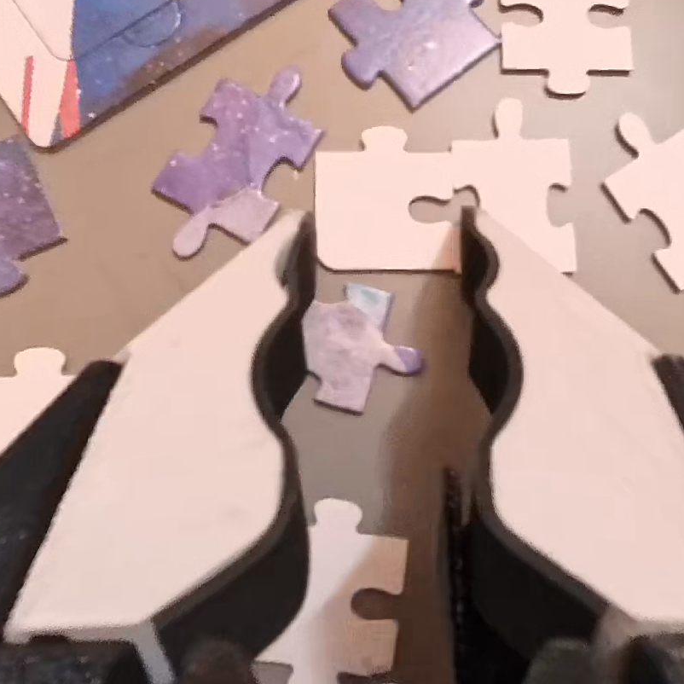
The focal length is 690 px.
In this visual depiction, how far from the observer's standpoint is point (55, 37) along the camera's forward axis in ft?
0.52

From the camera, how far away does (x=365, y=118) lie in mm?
156

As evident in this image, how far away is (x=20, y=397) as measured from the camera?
6.00 inches

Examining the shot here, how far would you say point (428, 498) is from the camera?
14.8 centimetres

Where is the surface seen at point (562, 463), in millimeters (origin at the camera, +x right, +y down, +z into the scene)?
(26, 14, 78)

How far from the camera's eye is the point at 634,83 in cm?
15.2

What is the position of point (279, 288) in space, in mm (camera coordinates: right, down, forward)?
(-9, -9, 108)

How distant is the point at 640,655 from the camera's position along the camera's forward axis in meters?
0.06

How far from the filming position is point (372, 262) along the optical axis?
0.15 m

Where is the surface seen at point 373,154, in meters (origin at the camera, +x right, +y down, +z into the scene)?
(0.008, -0.043, 0.154)

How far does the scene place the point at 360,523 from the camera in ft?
0.48

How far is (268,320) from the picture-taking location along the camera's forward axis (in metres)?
0.10
